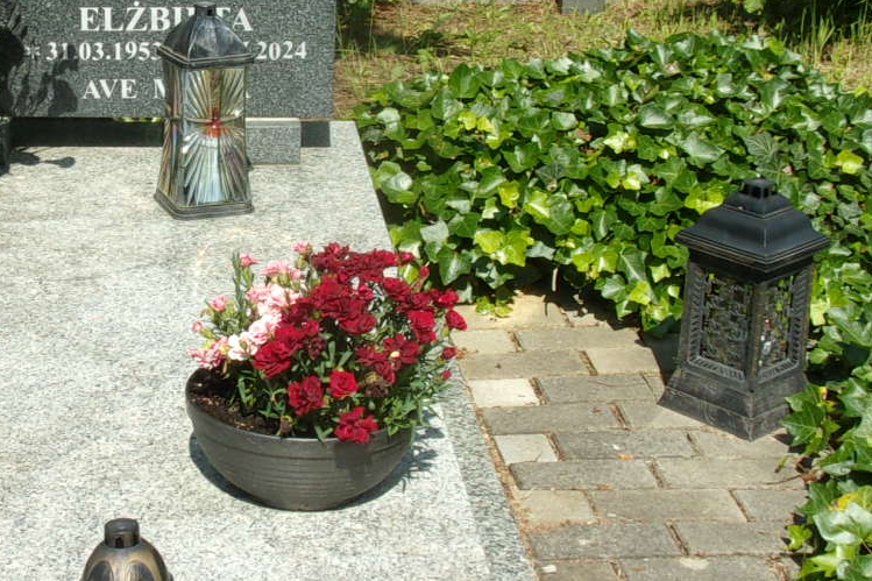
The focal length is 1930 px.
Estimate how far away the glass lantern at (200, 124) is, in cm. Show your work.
Endpoints: (208, 5), (204, 216)
True size ~ 31.0 cm
Apparent size = sqrt((208 - 204)**2 + (216 - 5)**2) = 211 px
Depth = focal length * true size / apparent size = 1930 * 31.0 / 211 = 283.6 cm
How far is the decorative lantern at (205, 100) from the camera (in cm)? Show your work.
Endpoints: (207, 6), (203, 216)
True size ~ 30.9 cm
Apparent size = sqrt((207 - 203)**2 + (216 - 6)**2) = 210 px
Depth = focal length * true size / apparent size = 1930 * 30.9 / 210 = 284.0 cm
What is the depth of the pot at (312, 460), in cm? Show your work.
Endpoints: (186, 396), (404, 460)
True size ~ 27.7 cm
Apparent size = sqrt((404 - 186)**2 + (460 - 396)**2) = 227 px
Depth = focal length * true size / apparent size = 1930 * 27.7 / 227 = 235.5 cm
